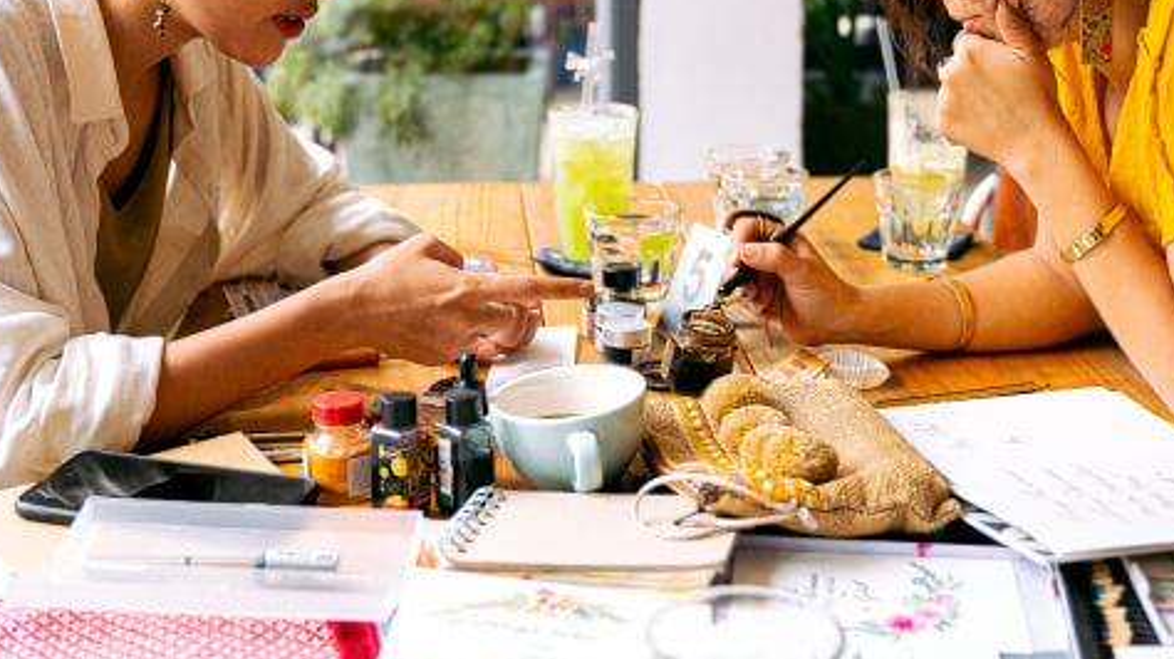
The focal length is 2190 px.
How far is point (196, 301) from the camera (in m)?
1.795
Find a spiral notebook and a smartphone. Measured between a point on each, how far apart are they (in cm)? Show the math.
Spiral notebook: pixel (578, 538), depth ≈ 121.5 cm
Smartphone: pixel (154, 484), depth ≈ 127.3 cm
Offset in the image plane ≈ 25.0 cm
Depth offset = 127.3 - 121.5 = 5.8 cm
Total distance = √(offset in the image plane² + depth offset²) = √(25.0² + 5.8²) = 25.7 cm
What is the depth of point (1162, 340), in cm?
144.4
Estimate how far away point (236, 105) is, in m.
1.872
